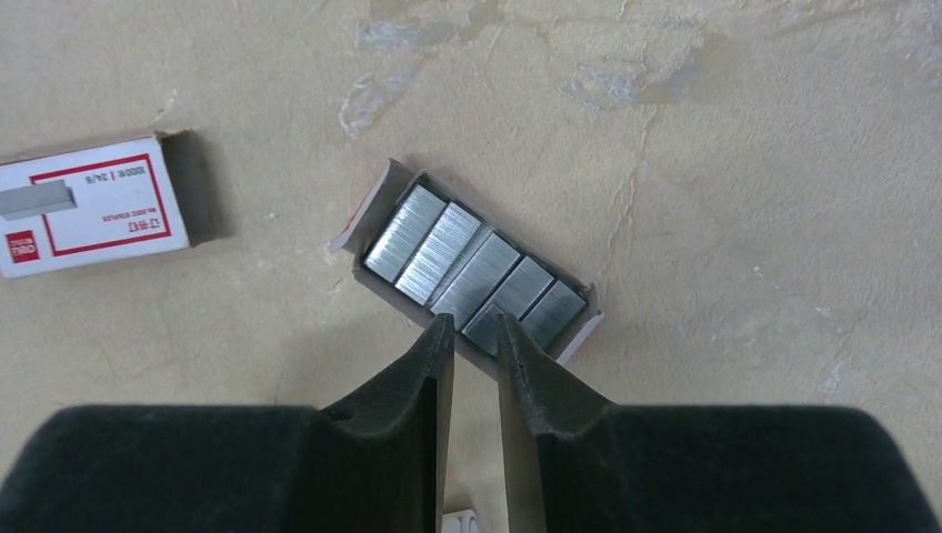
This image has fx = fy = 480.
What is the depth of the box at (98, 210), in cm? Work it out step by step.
Physical span ~ 3.6 cm
Opposite edges: (88, 148), (107, 260)
Apparent span = sqrt((107 - 88)**2 + (260 - 148)**2) = 114 px
Distance = focal length * physical span / apparent span = 480 * 3.6 / 114 = 15.2 cm
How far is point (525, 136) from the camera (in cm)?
16.1
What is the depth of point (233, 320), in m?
0.177
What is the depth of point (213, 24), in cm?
15.9
